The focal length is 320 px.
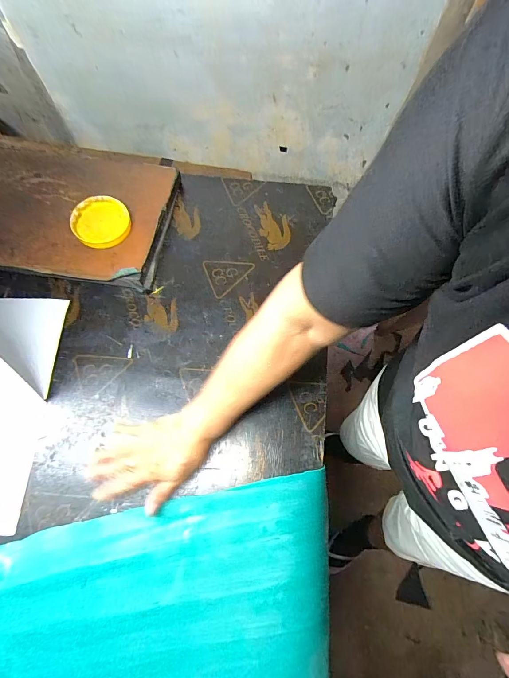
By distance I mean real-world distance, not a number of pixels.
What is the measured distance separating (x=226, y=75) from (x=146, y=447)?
975 mm

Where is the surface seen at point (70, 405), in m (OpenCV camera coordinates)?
(-0.274, 0.099, 0.481)

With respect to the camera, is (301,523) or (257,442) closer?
(301,523)

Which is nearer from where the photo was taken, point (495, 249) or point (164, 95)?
point (495, 249)

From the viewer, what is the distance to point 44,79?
0.987 meters

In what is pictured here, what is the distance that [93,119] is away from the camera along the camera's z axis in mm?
1047

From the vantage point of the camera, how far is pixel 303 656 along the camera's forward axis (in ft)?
1.220

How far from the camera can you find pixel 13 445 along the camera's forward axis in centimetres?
46.1

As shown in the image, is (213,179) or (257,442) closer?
(257,442)

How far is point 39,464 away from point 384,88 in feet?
3.590

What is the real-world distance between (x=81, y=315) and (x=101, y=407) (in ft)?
0.541

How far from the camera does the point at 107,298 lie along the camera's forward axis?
1.793ft

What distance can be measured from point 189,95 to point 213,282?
2.438 ft

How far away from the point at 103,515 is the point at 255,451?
0.708 ft

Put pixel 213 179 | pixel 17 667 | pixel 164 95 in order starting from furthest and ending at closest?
1. pixel 164 95
2. pixel 213 179
3. pixel 17 667

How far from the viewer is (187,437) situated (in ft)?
1.318

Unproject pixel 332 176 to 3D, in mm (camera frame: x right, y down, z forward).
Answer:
(268, -562, 1113)

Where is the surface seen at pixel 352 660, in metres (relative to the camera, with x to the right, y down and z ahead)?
(0.296, 0.968, 0.973)

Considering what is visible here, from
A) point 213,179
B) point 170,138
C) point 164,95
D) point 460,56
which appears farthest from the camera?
point 170,138

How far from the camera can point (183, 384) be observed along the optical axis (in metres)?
0.490

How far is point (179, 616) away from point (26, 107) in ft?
4.876

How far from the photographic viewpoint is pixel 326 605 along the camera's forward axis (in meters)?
0.393

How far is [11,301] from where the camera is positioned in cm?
54.2
